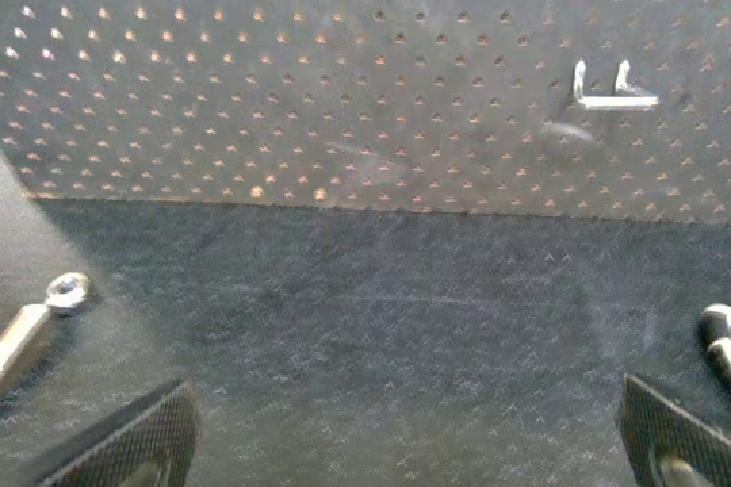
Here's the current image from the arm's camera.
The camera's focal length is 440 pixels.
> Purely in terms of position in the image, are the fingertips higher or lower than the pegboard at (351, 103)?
Lower.
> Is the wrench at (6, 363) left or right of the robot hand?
Left.
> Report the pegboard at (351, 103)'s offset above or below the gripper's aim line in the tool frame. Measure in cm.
Up by 2.5 cm.
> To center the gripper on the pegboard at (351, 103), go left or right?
Left.
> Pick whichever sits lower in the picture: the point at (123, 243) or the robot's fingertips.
The robot's fingertips.
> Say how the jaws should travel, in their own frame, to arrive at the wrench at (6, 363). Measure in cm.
Left by 22.7 cm; down by 9.4 cm; forward by 10.3 cm.
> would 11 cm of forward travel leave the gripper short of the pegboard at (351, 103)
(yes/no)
Yes.
